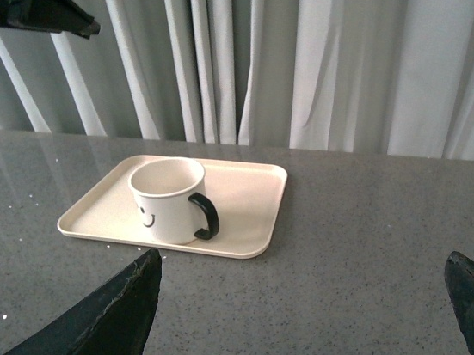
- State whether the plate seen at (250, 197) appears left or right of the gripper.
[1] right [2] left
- [2]
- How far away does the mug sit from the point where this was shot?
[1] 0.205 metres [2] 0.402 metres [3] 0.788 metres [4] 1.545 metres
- [2]
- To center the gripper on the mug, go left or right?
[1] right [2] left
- [2]
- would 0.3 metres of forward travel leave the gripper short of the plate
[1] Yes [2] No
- [1]
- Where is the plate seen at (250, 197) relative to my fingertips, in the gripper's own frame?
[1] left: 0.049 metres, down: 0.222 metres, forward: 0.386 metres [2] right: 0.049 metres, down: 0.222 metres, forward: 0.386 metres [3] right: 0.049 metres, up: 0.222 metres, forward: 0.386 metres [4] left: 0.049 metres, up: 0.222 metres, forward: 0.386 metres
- [1]
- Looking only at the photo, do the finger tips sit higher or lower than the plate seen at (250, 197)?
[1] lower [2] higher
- [1]
